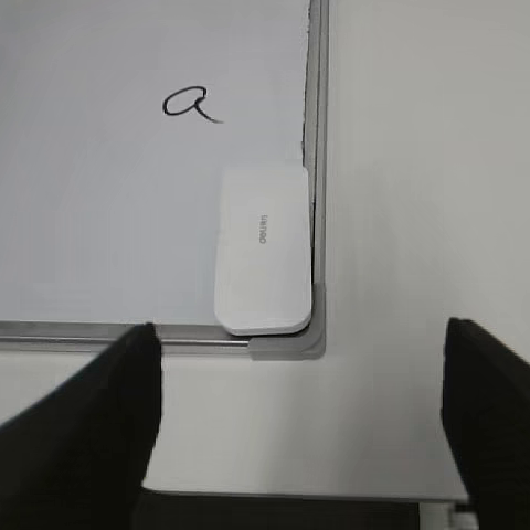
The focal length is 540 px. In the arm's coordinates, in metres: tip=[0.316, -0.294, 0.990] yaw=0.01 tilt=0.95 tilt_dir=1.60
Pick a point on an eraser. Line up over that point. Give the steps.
Eraser: pixel (265, 254)
Going straight down, the gripper lands at: (304, 480)
Offset right in the image ≈ -0.023 m
Offset up in the image ≈ 0.129 m
Image right, in the arm's axes = (cos(yaw), sin(yaw)) = (cos(0.01), sin(0.01)) = (1.000, 0.010)
Image up, in the arm's axes = (-sin(yaw), cos(yaw)) = (-0.010, 1.000)
Move = offset right × image right + offset up × image up = -0.023 × (1.000, 0.010) + 0.129 × (-0.010, 1.000) = (-0.024, 0.129) m
Goal = tip + move = (0.316, -0.294) + (-0.024, 0.129) = (0.292, -0.165) m
Length of the move = √((-0.024)² + 0.129²) = 0.131 m
Lined up before moving (within 0.02 m)? 0.131 ≥ 0.02, so no
